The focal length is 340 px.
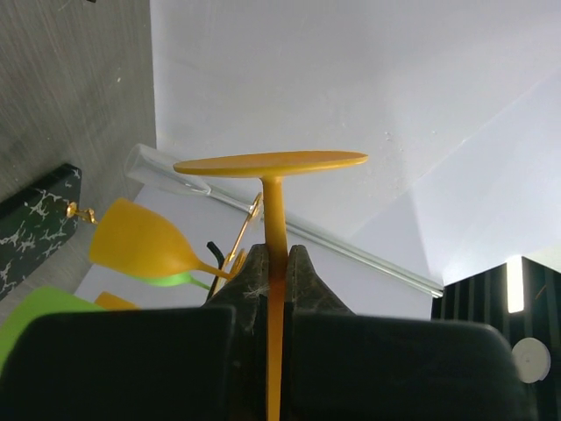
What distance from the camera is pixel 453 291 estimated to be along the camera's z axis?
8.891 ft

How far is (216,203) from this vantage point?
3.289ft

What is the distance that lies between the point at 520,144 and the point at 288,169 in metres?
0.620

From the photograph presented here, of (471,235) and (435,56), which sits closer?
(435,56)

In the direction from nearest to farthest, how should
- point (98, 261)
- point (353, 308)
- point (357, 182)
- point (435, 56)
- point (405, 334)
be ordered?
point (405, 334), point (98, 261), point (435, 56), point (357, 182), point (353, 308)

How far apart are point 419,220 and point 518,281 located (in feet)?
6.252

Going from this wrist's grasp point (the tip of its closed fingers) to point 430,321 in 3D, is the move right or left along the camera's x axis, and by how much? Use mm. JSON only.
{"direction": "right", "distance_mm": 17}

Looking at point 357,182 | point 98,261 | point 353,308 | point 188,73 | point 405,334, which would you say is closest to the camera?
point 405,334

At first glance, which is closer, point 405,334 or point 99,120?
point 405,334

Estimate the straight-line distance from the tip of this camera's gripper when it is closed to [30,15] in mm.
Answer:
367

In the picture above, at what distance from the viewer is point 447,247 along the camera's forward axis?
89.6cm

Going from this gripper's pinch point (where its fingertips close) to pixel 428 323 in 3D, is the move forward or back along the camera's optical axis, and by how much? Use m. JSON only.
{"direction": "back", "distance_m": 0.116}

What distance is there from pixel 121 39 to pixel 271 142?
1.160ft

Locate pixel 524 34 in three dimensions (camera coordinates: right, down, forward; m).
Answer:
(0.321, -0.233, 0.447)

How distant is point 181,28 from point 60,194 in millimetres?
342

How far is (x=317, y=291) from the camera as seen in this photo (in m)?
0.091

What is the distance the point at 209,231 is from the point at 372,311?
52.9 cm

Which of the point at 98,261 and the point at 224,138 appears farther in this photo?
the point at 224,138

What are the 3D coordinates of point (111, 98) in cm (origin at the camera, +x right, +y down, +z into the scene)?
(-27.1, -18.2, 54.8)

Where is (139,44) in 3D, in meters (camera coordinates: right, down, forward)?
(-0.232, -0.277, 0.562)

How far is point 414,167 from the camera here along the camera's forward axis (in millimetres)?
697

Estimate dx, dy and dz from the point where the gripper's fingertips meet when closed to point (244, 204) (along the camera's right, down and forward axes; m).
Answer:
(-0.104, -0.038, 0.852)

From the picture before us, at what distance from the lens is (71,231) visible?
1.848ft

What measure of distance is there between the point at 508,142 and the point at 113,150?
70.4 centimetres

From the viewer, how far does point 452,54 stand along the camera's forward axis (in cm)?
49.4

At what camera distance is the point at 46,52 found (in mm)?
369

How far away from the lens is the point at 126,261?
1.226ft
